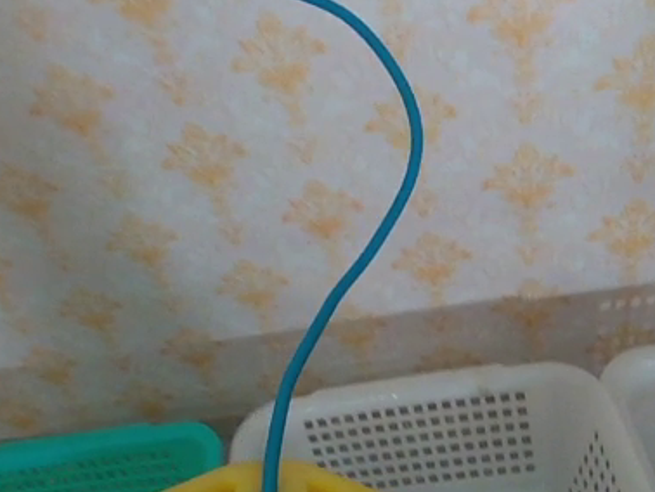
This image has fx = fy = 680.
1. Does the gap between the lens and point [238, 401] exceed 300 millimetres? Write 1 for yes and 0 for no.
1
2. Less than 300 millimetres between the lens and point [255, 233]? Write 1 for yes and 0 for no.
0
3. Please compute the straight-line distance between point [84, 18] and point [255, 233]. Give it in mm.
~192 millimetres
4. Would you say point [84, 18] lies more than 740 millimetres from where the camera is? Write 1 for yes and 0 for no.
0
5. how far away is point [96, 357] from point [238, 401]
Give it in mm.
~138 millimetres
6. Please report the distance between the lens and point [96, 357]. Give it in mm.
~602 millimetres
7. camera to point [553, 369] distance pls
Give it in mm.
~484 millimetres
8. Estimate the camera's range to point [513, 106]. Give it in mm.
~436 millimetres
